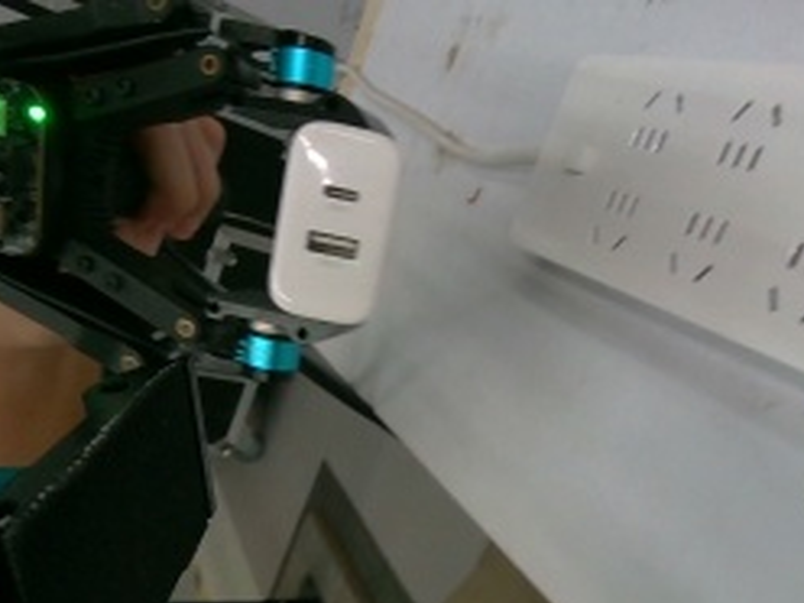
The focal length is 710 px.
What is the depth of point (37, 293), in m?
0.206
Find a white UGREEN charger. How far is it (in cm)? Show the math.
Position in the image: (342, 157)
Opposite edges: (317, 320), (349, 128)
Size in pixels = √((349 − 317)² + (320 − 128)²) = 195 px
Actual size ≈ 4.7 cm
Distance from the camera = focal length × actual size / size in pixels = 710 × 4.7 / 195 = 17.1 cm
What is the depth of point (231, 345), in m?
0.202
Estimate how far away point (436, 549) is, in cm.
147.7
